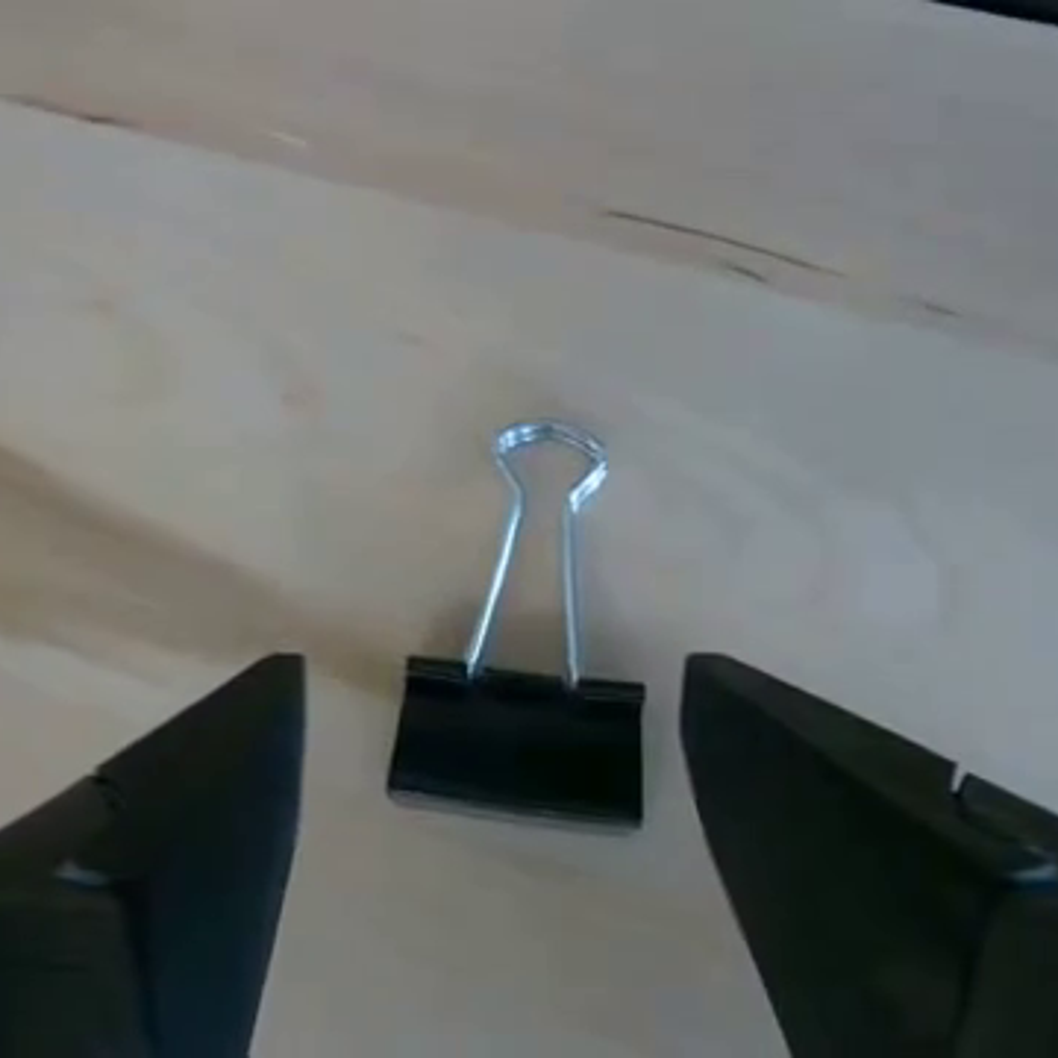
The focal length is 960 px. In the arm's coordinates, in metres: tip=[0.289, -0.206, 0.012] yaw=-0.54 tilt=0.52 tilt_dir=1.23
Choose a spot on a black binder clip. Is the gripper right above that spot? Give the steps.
Black binder clip: at (515, 733)
Where the gripper would land: (519, 701)
Error right in the picture ≈ -0.001 m
Error up in the picture ≈ -0.004 m
Picture right, in the arm's axes = (cos(yaw), sin(yaw)) = (cos(-0.54), sin(-0.54)) = (0.858, -0.514)
Picture up, in the arm's axes = (-sin(yaw), cos(yaw)) = (0.514, 0.858)
Move = error right × picture right + error up × picture up = -0.001 × (0.858, -0.514) + (-0.004) × (0.514, 0.858) = (-0.003, -0.003) m
Target = tip + move = (0.289, -0.206) + (-0.003, -0.003) = (0.286, -0.209) m
Distance to move = √((-0.003)² + (-0.003)²) = 0.004 m
Lined up (within 0.02 m)? 0.004 < 0.02, so yes
